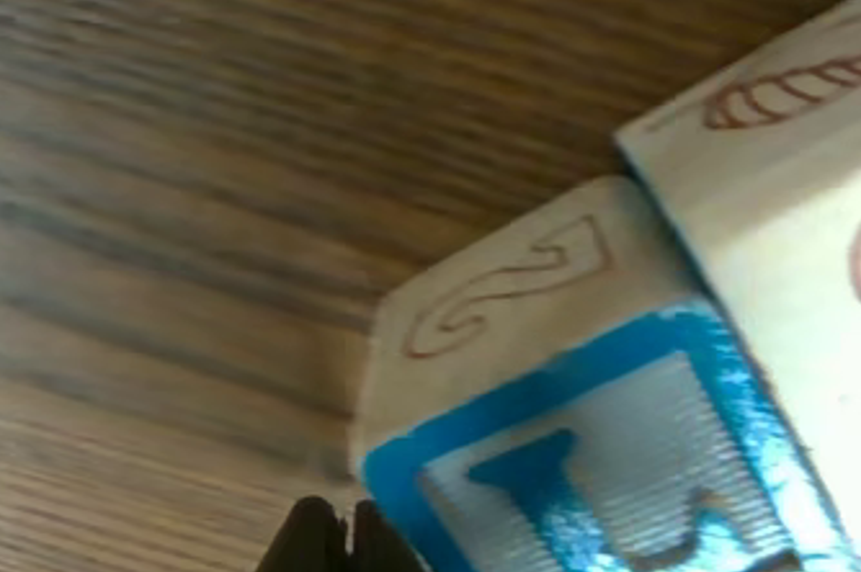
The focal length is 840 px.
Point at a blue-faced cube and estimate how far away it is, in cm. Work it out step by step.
Position in the image: (583, 467)
Endpoints: (415, 546), (747, 363)
Size in pixels = √((747 − 415)² + (546 − 363)²) = 379 px
True size ≈ 3.2 cm
Depth = focal length × true size ÷ size in pixels = 840 × 3.2 ÷ 379 = 7.1 cm
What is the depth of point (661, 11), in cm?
8.0
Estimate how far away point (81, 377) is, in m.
0.10
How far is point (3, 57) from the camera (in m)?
0.09
